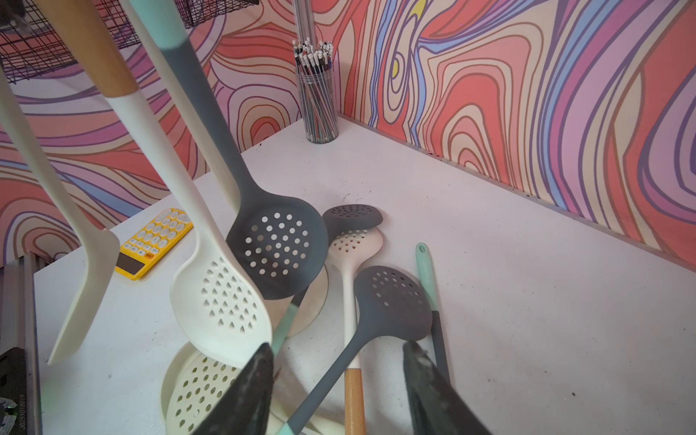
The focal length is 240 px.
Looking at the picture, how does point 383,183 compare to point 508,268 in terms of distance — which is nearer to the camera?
point 508,268

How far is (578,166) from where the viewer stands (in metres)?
0.396

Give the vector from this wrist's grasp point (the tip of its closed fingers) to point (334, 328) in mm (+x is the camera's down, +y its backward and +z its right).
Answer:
(90, -234, -4)

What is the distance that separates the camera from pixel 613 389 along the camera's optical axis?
0.862 ft

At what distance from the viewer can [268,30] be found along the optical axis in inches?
23.00

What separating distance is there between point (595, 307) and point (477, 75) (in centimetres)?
37.5

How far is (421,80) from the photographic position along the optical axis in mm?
511

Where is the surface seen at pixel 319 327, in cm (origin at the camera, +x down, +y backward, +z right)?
(14.0, -33.1, -2.2)

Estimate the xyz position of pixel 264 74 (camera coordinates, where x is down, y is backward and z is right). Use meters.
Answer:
(-0.342, -0.628, -0.184)

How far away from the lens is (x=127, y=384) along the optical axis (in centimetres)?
30.9

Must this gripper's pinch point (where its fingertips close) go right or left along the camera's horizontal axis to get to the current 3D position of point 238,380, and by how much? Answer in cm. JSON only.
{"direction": "left", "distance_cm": 3.0}

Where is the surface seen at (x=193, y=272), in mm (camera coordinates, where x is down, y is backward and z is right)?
(47, -223, -131)

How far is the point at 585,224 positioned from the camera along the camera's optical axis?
1.332 feet

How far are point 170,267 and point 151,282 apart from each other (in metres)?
0.033

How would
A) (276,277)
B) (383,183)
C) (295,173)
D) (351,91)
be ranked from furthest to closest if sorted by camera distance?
(351,91) > (295,173) > (383,183) > (276,277)

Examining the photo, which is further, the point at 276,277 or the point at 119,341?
the point at 119,341

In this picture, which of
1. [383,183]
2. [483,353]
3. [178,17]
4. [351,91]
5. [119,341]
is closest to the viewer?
[178,17]

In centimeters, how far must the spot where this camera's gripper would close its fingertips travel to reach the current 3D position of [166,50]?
15.6

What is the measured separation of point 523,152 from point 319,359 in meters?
0.476

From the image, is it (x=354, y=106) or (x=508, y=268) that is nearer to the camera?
(x=508, y=268)

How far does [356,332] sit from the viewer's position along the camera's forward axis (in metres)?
0.269

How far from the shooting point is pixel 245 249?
24.6 centimetres

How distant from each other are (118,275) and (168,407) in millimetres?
278

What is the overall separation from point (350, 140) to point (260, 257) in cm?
43.3

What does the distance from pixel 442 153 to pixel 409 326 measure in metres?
0.414

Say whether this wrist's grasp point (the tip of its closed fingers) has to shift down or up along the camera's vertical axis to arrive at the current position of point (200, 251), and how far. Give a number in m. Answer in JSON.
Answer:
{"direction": "up", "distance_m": 0.024}

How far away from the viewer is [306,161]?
57.1 cm
